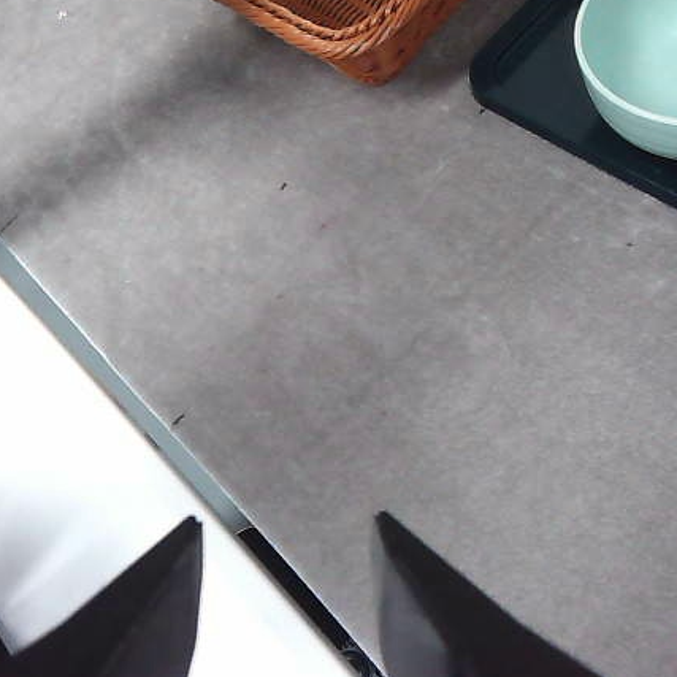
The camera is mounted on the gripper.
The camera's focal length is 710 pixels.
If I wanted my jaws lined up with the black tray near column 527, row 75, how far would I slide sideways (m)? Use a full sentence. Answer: Measured sideways from the fingers, the position of the black tray near column 527, row 75 is 0.14 metres to the right.
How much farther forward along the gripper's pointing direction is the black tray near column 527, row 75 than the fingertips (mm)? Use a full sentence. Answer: Looking down the gripper's axis, the fingertips are behind the black tray near column 527, row 75 by 332 millimetres.
